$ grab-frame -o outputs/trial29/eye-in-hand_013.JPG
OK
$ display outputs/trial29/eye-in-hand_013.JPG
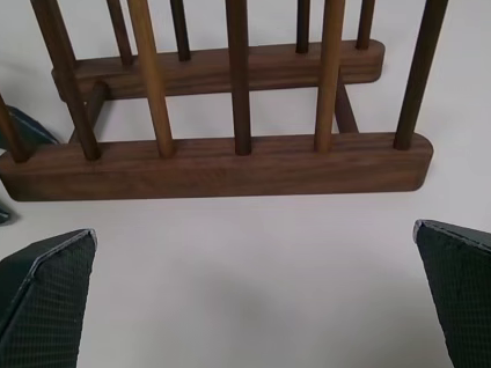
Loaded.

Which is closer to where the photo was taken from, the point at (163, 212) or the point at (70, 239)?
point at (70, 239)
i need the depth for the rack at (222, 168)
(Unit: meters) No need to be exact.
0.22
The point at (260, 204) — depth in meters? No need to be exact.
0.22
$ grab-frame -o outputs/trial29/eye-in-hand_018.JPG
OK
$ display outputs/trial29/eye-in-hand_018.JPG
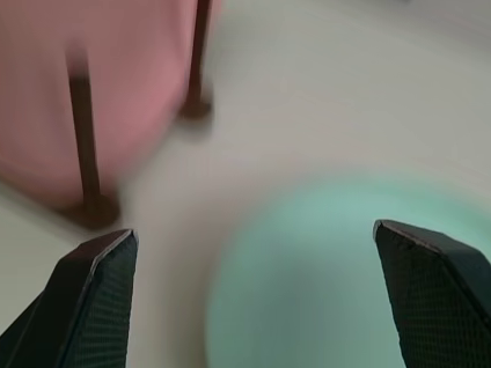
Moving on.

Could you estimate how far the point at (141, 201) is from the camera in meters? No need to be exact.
0.25
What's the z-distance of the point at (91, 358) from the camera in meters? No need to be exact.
0.07
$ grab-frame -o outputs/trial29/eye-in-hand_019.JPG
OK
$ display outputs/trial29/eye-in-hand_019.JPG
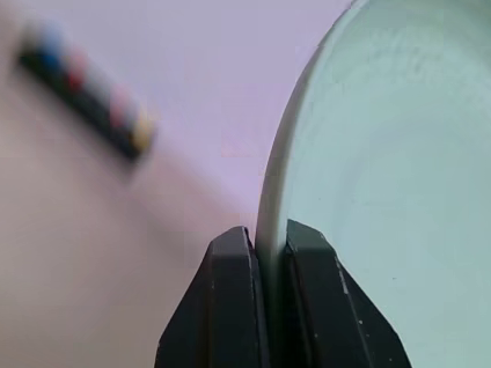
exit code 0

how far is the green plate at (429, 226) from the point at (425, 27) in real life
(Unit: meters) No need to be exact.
0.07
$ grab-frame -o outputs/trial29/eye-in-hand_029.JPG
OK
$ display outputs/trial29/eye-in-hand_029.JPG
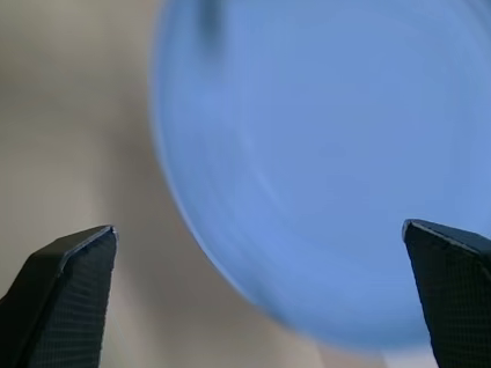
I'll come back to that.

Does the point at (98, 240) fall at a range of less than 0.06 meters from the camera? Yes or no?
no
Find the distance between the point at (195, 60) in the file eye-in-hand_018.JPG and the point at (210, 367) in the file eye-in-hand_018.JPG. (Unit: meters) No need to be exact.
0.19
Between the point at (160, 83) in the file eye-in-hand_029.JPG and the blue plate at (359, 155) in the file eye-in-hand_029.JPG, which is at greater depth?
blue plate at (359, 155) in the file eye-in-hand_029.JPG
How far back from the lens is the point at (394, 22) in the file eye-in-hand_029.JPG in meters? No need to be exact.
0.21
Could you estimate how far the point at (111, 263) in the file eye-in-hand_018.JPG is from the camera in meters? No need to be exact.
0.08
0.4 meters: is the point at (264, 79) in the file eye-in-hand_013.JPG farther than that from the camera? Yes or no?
no
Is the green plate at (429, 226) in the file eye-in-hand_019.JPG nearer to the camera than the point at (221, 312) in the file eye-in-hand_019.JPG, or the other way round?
point at (221, 312) in the file eye-in-hand_019.JPG
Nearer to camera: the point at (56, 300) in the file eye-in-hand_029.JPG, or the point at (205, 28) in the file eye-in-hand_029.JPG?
point at (56, 300) in the file eye-in-hand_029.JPG
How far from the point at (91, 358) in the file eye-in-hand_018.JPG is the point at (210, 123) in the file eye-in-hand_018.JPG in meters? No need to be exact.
0.26
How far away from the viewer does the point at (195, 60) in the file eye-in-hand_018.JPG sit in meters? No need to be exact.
0.29
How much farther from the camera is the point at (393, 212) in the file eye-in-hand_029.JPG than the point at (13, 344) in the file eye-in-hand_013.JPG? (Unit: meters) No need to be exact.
0.13
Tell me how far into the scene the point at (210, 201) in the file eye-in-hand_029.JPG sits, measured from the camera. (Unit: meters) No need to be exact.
0.17
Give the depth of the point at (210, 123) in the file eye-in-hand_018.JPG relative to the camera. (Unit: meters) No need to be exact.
0.31
